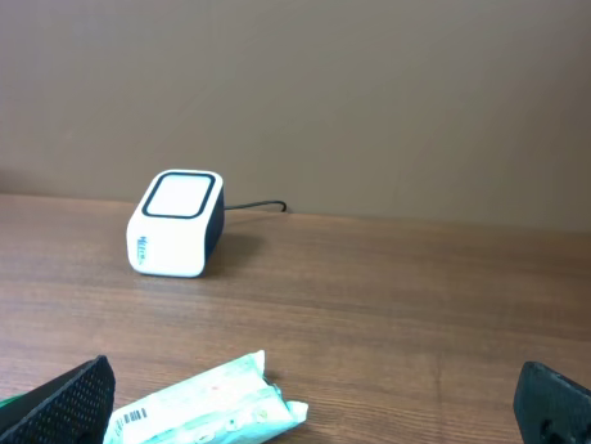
Prompt: To centre the wipes packet at (203, 412), which direction would be counterproductive to pan, right or left?
Response: right

Prompt: If the camera may only move in a straight line, which of the scanner or the wipes packet at (203, 412) is the longer trip to bump?
Response: the scanner

